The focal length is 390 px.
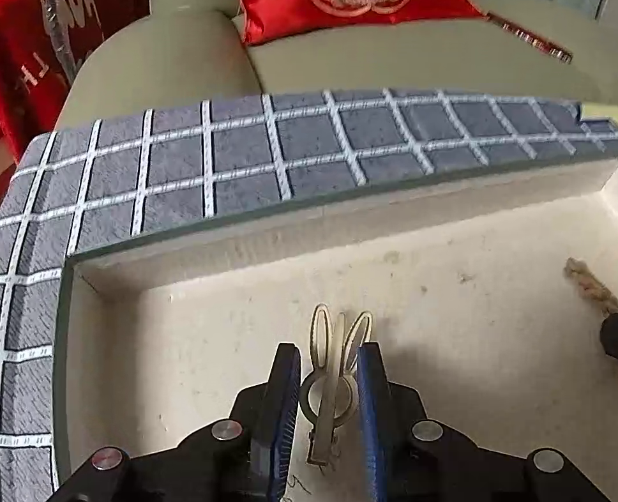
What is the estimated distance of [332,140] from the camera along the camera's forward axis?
8.79 inches

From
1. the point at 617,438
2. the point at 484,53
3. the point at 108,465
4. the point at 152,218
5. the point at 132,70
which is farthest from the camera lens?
the point at 484,53

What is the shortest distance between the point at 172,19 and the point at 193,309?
1.748 ft

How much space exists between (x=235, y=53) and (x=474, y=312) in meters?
0.481

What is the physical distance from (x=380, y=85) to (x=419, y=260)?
1.113ft

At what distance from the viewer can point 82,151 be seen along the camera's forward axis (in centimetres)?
22.3

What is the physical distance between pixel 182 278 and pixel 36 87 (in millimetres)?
547

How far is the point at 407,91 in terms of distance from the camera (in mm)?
251

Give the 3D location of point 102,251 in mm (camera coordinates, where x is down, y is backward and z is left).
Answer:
(0, -139, 80)

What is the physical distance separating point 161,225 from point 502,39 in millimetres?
579

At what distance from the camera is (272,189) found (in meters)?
0.203

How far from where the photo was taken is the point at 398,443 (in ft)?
0.234

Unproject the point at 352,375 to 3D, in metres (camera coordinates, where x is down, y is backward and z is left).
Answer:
(0.042, -0.130, -0.014)

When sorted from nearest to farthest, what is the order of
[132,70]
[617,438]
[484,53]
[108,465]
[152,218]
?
[108,465]
[617,438]
[152,218]
[132,70]
[484,53]

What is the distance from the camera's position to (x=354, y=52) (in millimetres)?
484

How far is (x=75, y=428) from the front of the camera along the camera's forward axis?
10.6 centimetres

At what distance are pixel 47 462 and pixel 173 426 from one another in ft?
0.213

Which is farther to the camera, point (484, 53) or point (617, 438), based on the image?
point (484, 53)

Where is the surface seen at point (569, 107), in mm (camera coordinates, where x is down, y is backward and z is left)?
(-118, -253, -210)

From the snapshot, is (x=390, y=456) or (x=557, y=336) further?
(x=557, y=336)

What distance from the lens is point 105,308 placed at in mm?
150

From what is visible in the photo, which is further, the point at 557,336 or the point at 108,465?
the point at 557,336

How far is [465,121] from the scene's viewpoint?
0.771 ft
